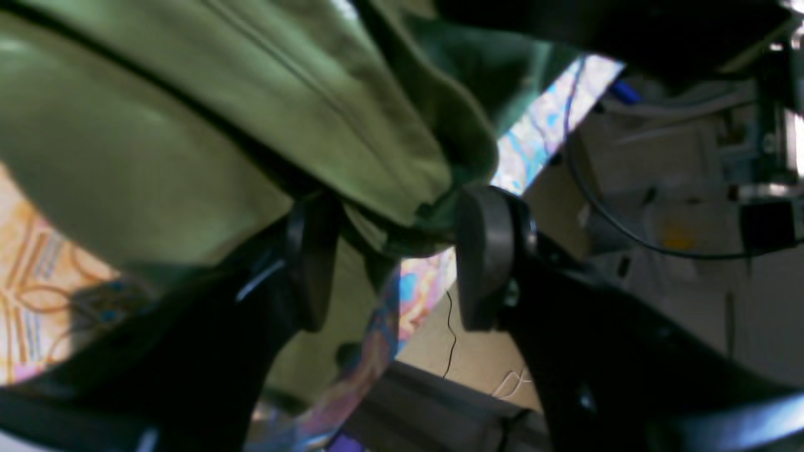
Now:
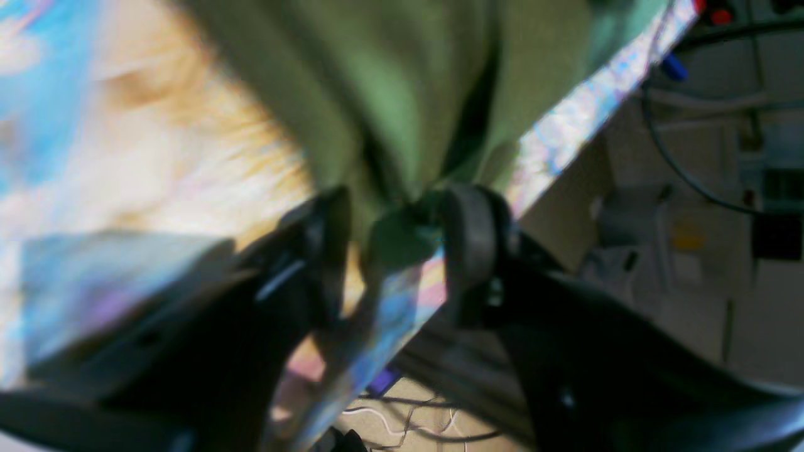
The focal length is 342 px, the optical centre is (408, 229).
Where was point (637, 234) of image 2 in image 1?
[627, 238]
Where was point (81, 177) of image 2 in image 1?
out of view
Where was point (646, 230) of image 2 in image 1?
[636, 234]
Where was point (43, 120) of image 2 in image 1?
out of view
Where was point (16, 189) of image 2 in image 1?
out of view
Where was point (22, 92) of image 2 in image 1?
out of view
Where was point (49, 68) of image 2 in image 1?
out of view
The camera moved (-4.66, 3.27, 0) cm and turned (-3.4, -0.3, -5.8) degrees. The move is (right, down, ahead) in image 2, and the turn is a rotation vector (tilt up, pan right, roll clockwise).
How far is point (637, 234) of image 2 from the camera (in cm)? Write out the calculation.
In image 1: (627, 238)
Lens distortion: small
With the camera's turn undone = (627, 238) rotated by (3.4, 0.3, 5.8) degrees = (628, 240)
Disparity in x = 628 - 637 = -9 px, too small to triangulate
Depth by eye: about 170.5 cm
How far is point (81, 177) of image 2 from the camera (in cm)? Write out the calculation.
In image 1: out of view, so can't triangulate
Depth by eye: about 7.5 cm
